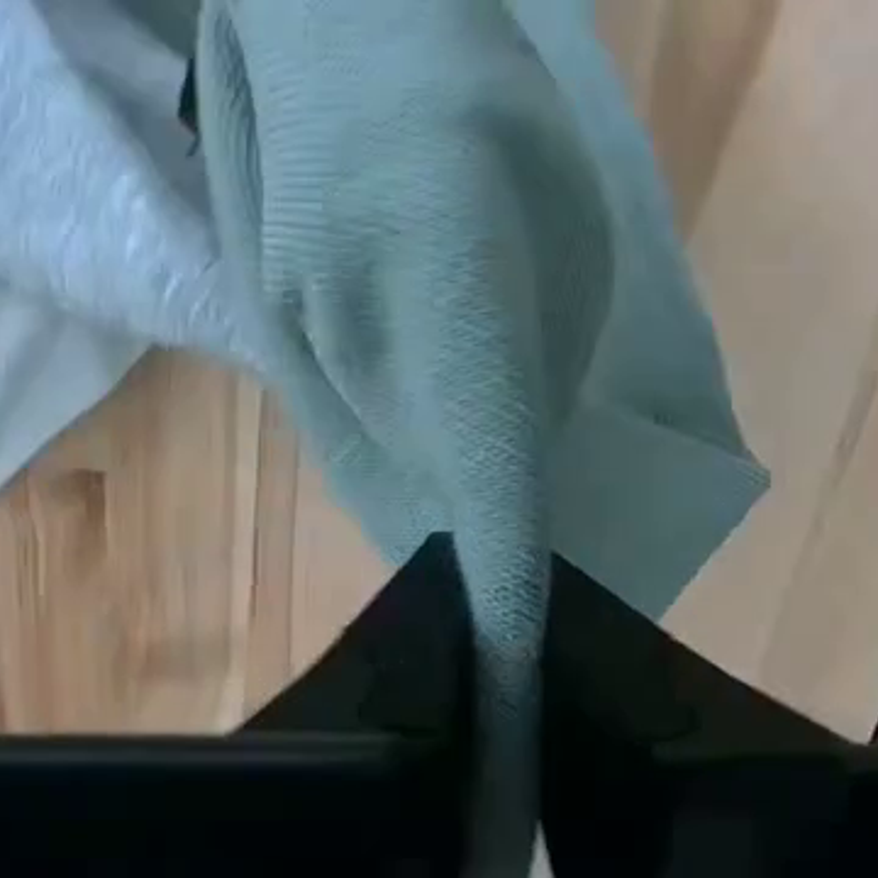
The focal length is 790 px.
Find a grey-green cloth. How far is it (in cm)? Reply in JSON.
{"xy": [479, 320], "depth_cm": 9.5}
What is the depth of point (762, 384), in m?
0.240
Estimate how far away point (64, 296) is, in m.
0.174
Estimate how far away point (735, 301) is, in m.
0.230
